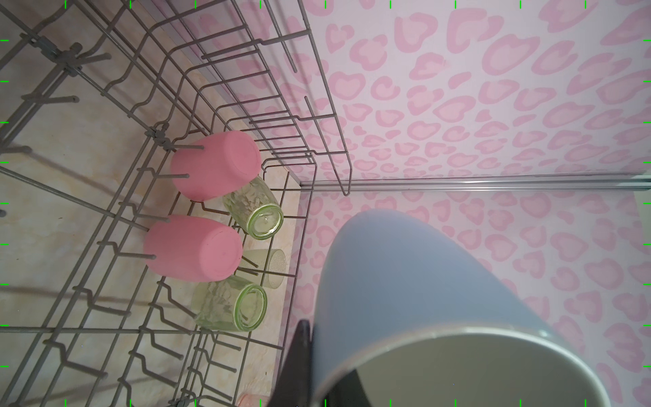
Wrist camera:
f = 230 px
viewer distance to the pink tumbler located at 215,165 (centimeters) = 27
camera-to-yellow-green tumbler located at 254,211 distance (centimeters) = 35
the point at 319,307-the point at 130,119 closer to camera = point at 319,307
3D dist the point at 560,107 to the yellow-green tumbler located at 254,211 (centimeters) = 62
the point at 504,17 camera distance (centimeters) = 32
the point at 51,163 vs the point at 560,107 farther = point at 560,107
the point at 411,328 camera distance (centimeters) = 6
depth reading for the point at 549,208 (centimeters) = 64
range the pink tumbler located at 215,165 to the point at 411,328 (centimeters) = 26
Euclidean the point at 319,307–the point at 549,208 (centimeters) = 86
